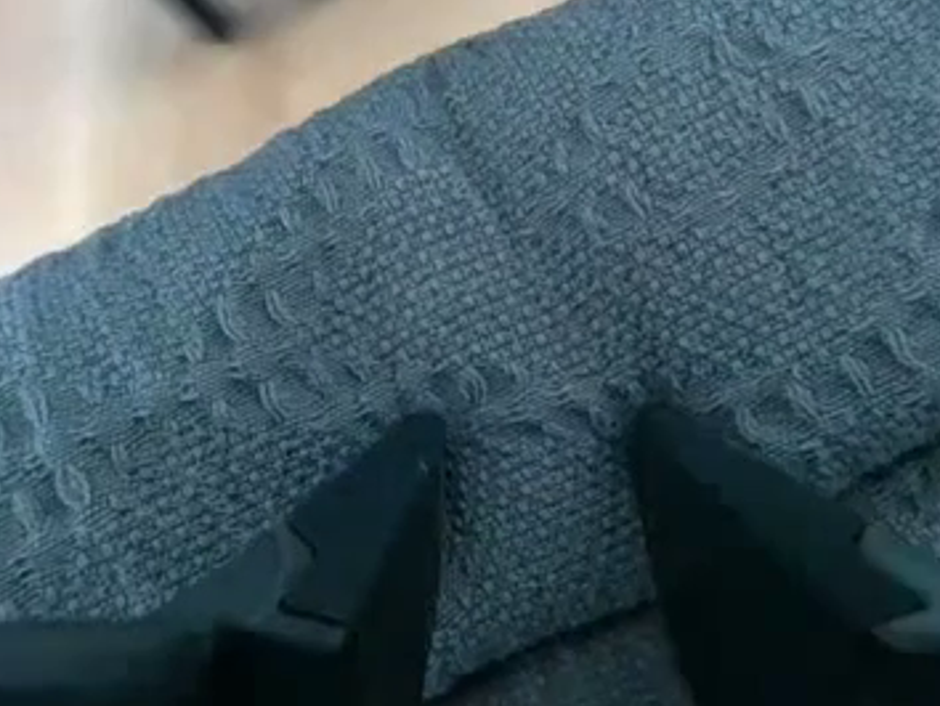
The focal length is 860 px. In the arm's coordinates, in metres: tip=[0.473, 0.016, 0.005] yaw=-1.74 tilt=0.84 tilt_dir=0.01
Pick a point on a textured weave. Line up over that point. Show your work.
Textured weave: at (866, 187)
Going straight down, the gripper lands at: (554, 460)
Offset right in the image: about 0.041 m
Offset up in the image: about 0.030 m
Image right, in the arm's axes = (cos(yaw), sin(yaw)) = (cos(-1.74), sin(-1.74)) = (-0.168, -0.986)
Image up, in the arm's axes = (-sin(yaw), cos(yaw)) = (0.986, -0.168)
Move = offset right * image right + offset up * image up = 0.041 * (-0.168, -0.986) + 0.030 * (0.986, -0.168) = (0.023, -0.045) m
Target = tip + move = (0.473, 0.016) + (0.023, -0.045) = (0.496, -0.029) m
Distance to move = sqrt(0.023^2 + (-0.045)^2) = 0.051 m
Lined up before moving (within 0.02 m)? 0.051 >= 0.02, so no
